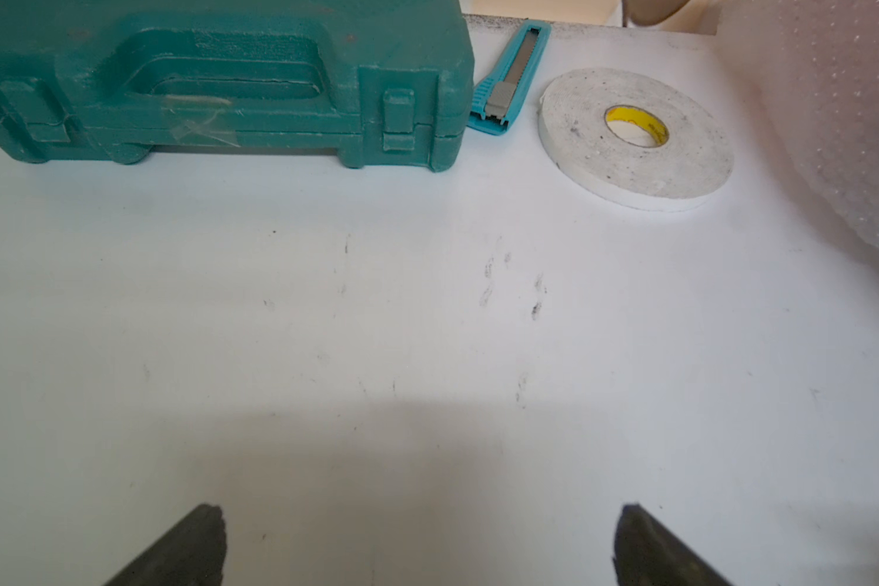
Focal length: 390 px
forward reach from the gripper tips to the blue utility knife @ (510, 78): 9.5 inches
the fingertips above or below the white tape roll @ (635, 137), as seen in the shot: Below
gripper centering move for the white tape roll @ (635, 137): Right: 5.7 inches; up: 2.4 inches
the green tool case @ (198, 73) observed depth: 8.3 inches
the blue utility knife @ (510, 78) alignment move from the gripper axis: Right: 2.4 inches; up: 3.7 inches
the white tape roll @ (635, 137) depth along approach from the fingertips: 8.6 inches
